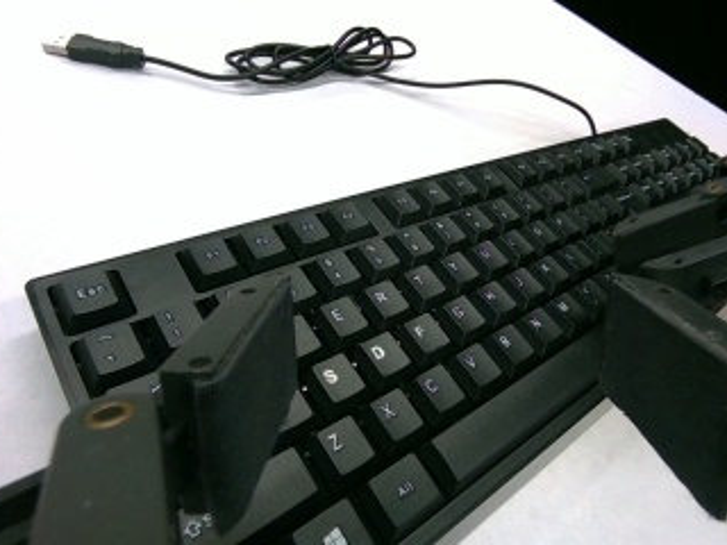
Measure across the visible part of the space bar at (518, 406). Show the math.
Actual span ~ 1.6 cm
Edge pixels: (507, 390), (534, 429)
Span in pixels = sqrt((534 - 507)**2 + (429 - 390)**2) = 47 px
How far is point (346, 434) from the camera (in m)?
0.14
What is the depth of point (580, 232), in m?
0.25
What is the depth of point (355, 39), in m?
0.33
